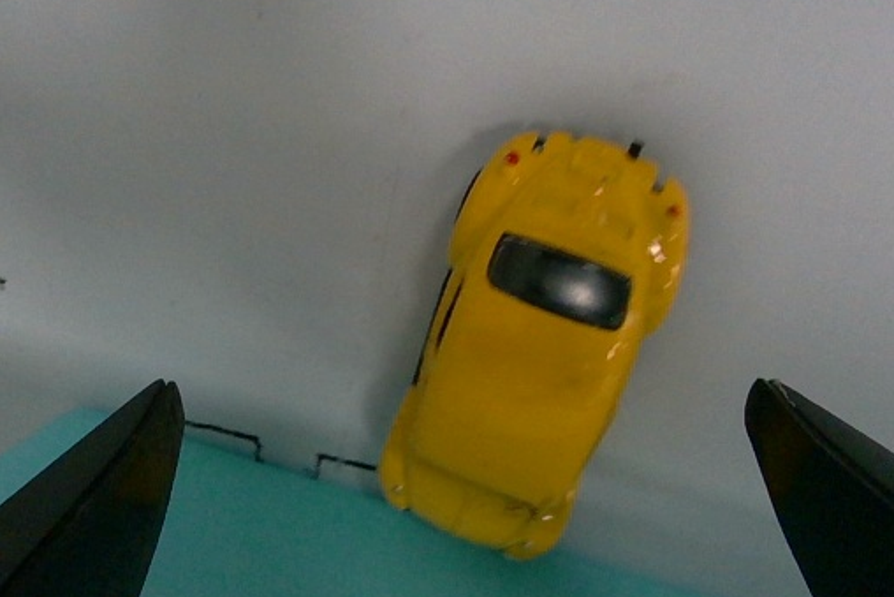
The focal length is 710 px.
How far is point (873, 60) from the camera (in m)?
0.128
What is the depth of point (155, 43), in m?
0.165
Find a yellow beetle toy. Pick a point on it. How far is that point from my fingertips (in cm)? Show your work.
Where the fingertips would meet: at (451, 385), depth ~ 10.2 cm
Yellow beetle toy: at (541, 353), depth ~ 12.3 cm
Forward = object depth - fingertip depth = 12.3 - 10.2 = 2.1 cm
Right of the fingertips ~ 1.8 cm
Down from the fingertips ~ -0.1 cm
Total distance = sqrt(forward**2 + right**2 + down**2) = sqrt(2.1**2 + 1.8**2 + (-0.1)**2) = 2.8 cm
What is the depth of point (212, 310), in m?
0.191
